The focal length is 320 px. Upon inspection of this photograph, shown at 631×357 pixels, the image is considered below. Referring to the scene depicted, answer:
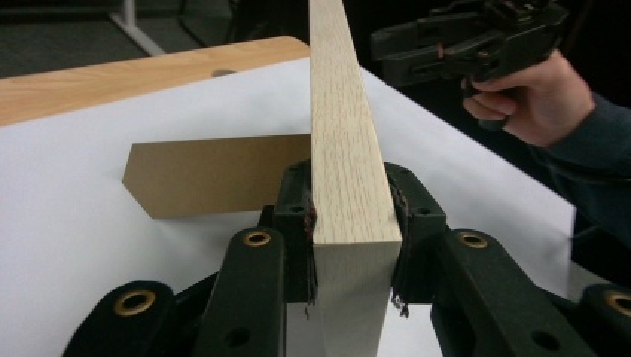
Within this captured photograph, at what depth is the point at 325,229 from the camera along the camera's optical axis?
0.247 ft

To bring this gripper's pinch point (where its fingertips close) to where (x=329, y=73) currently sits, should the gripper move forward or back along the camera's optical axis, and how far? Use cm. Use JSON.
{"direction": "forward", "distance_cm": 3.9}

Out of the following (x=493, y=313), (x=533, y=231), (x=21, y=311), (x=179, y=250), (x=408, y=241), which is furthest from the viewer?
(x=533, y=231)

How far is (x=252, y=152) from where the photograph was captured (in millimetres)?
260

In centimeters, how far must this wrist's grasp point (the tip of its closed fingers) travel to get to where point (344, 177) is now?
2.6

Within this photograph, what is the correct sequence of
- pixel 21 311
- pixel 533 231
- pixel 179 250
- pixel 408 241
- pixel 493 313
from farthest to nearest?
pixel 533 231 → pixel 179 250 → pixel 21 311 → pixel 408 241 → pixel 493 313

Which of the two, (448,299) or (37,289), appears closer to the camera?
(448,299)

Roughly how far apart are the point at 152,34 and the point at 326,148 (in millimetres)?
1784

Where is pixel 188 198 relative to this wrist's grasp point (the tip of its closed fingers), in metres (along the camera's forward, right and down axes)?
(0.147, -0.112, 0.010)

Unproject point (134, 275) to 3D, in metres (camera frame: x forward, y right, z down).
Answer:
(0.227, -0.127, 0.070)

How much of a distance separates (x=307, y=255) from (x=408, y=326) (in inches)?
9.20

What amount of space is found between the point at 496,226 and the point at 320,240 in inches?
16.16

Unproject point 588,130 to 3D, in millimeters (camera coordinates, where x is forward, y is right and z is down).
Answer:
(266, 229, -40)

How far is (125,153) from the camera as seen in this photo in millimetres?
298

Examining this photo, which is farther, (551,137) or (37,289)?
(551,137)

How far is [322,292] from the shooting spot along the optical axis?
8.5 centimetres

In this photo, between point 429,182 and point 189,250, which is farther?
point 429,182

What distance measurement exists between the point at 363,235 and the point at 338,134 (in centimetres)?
3.8

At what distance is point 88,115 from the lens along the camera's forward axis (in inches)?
12.42

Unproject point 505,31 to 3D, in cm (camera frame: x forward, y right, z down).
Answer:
(23.0, 13.8, -10.5)

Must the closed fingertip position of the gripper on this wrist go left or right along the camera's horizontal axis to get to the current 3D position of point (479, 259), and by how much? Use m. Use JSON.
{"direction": "right", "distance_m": 0.023}

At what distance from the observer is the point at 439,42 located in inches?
10.92

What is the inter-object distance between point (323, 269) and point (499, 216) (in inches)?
16.79

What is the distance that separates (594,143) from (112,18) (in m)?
1.904

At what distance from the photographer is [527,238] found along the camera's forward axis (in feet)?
1.353

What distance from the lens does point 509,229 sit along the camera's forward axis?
41.3 cm

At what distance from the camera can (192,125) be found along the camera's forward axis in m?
0.357
